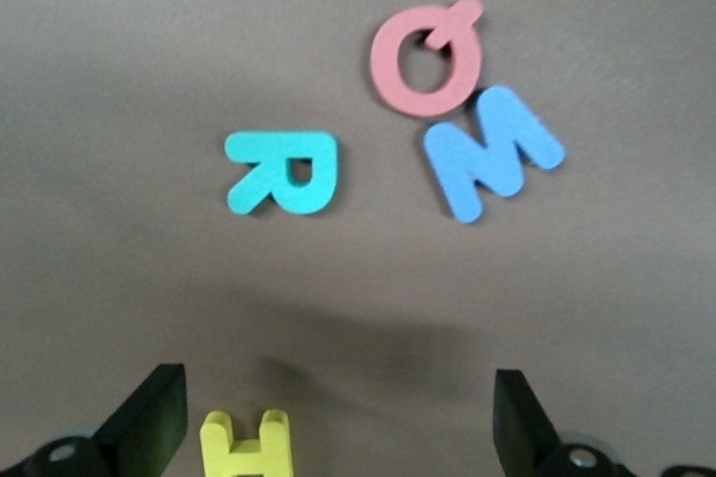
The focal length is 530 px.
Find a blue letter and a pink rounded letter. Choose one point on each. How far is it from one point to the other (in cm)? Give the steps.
Blue letter: at (461, 162), depth: about 15.9 cm
Pink rounded letter: at (449, 24), depth: about 15.2 cm
Difference across the image: about 4.0 cm
Depth difference = 15.9 - 15.2 = 0.7 cm
Straight-line distance = sqrt(difference across the image^2 + depth difference^2) = sqrt(4.0^2 + 0.7^2) = 4.1 cm
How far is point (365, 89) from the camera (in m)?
0.16
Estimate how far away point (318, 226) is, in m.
0.17
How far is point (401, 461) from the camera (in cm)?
18.4
